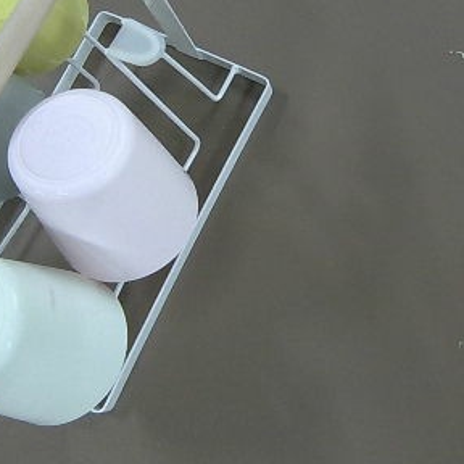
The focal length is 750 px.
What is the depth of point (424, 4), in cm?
50.9
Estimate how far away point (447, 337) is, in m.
0.444
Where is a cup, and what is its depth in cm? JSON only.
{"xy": [110, 197], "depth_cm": 32.6}
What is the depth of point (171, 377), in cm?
44.6
